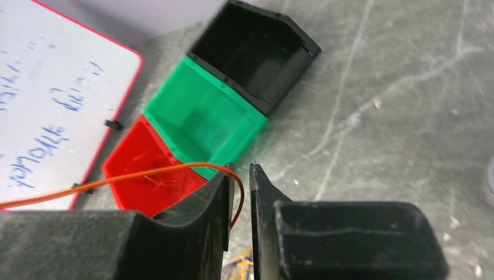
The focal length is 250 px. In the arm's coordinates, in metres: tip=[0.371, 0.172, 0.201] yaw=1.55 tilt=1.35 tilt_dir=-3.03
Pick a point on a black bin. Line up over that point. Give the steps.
Black bin: pixel (253, 49)
Spot straight below the gripper: (327, 214)
Gap right in the picture ≈ -0.095 m
Gap up in the picture ≈ 0.296 m
Picture right, in the arm's axes = (cos(yaw), sin(yaw)) = (cos(1.55), sin(1.55)) = (0.021, 1.000)
Picture up, in the arm's axes = (-sin(yaw), cos(yaw)) = (-1.000, 0.021)
Move = gap right × picture right + gap up × picture up = -0.095 × (0.021, 1.000) + 0.296 × (-1.000, 0.021) = (-0.298, -0.089) m
Target = tip + move = (0.371, 0.172) + (-0.298, -0.089) = (0.073, 0.083) m
Distance to move = √((-0.298)² + (-0.089)²) = 0.311 m
Lined up before the move (within 0.02 m)? 0.311 ≥ 0.02, so no
